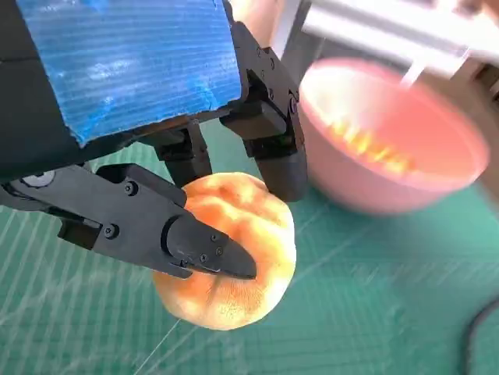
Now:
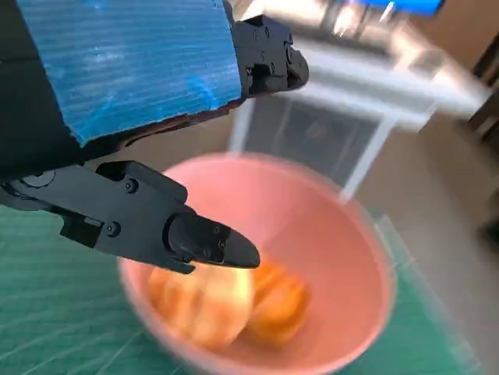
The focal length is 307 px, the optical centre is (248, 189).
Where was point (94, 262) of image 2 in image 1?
[236, 145]
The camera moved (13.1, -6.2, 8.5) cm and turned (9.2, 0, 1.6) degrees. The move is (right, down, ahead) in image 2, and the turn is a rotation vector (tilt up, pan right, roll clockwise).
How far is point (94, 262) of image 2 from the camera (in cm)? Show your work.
In image 1: (236, 145)
Lens distortion: small
With the camera's turn undone = (236, 145) rotated by (-9.2, 0, -1.6) degrees = (236, 195)
Disparity in x = 236 - 94 = 142 px
Pixels from centre = 236 - 248 = -12 px
Depth = (focal length * move right - pixels from centre * move ahead) / disparity = (307 * 13.1 - (-12) * 8.5) / 142 = (4021.7 - (-102)) / 142 = 4123.7 / 142 = 29.0 cm
